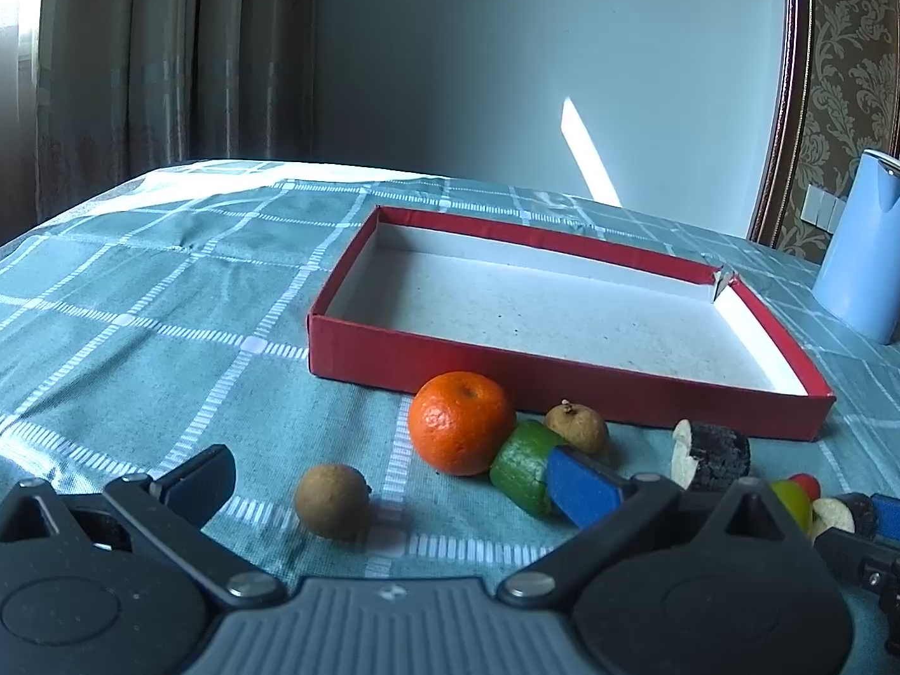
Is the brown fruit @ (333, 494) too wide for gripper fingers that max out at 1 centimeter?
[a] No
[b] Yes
b
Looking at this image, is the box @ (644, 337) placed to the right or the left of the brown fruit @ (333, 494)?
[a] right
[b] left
a
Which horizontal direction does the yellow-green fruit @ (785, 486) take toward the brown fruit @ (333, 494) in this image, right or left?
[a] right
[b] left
b
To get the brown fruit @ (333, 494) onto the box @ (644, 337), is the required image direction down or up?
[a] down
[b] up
b
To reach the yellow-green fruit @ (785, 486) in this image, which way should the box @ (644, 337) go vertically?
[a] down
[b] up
a
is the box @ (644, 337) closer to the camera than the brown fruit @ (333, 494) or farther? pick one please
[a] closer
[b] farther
b
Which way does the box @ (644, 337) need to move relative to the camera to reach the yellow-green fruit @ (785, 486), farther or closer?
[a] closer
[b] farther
a
